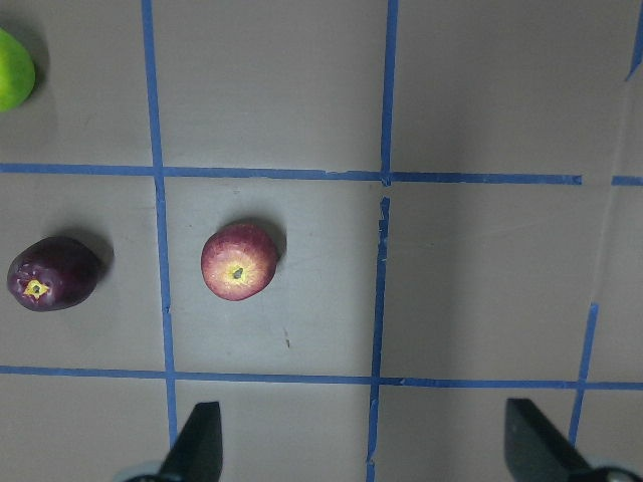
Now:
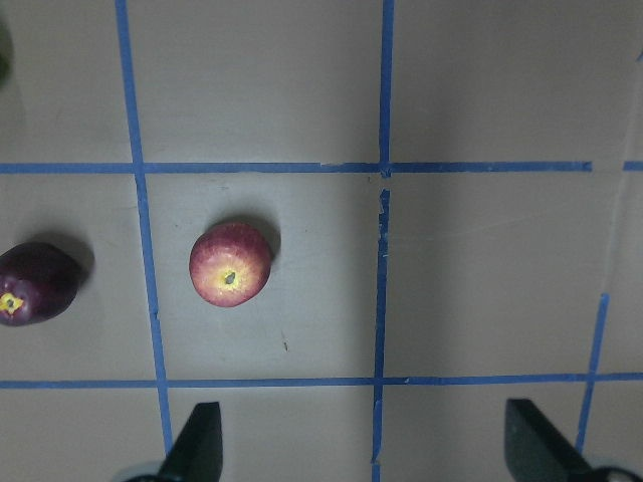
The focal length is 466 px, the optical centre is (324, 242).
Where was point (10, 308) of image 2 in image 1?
[36, 294]
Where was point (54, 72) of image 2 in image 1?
[86, 82]
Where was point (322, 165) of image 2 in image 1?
[327, 172]
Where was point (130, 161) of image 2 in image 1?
[150, 164]
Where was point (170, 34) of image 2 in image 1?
[192, 50]
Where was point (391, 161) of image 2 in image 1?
[391, 170]
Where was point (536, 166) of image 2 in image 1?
[528, 179]
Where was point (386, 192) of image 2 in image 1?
[386, 199]
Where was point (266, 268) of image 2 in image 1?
[272, 266]
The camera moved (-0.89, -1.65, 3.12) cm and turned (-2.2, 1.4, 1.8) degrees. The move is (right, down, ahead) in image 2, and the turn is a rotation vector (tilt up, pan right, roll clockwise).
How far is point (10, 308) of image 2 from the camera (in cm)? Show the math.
Same point in image 1: (36, 294)
Lens distortion: small
Without the rotation = (36, 294) rotated by (2.2, -1.4, -1.8) degrees = (23, 286)
Parallax in y = 286 - 308 = -22 px
Pixels from centre = 286 - 242 = 44 px
Depth = (focal length * move down - pixels from centre * move ahead) / parallax = (466 * (-1.65) - 44 * 3.12) / (-22) = (-768.9 - 137.28) / (-22) = -906.18 / (-22) = 41.2 cm
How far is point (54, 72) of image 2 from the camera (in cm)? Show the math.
Same point in image 1: (86, 82)
Lens distortion: small
Without the rotation = (86, 82) rotated by (2.2, -1.4, -1.8) degrees = (63, 67)
Parallax in x = 63 - 54 = 9 px, too small to triangulate
Depth ~ 42.4 cm
